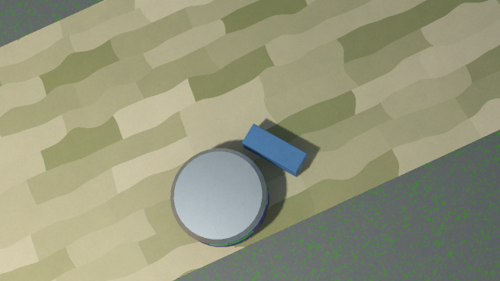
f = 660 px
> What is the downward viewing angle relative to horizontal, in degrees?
75°
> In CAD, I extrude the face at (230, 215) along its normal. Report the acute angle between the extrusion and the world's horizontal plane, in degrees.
90°
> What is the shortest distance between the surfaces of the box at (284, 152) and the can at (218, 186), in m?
0.010 metres
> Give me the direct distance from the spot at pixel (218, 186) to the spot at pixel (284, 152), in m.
0.067 metres
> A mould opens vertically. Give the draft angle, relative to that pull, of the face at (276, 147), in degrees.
90°
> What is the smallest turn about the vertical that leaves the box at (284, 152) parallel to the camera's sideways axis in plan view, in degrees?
31°
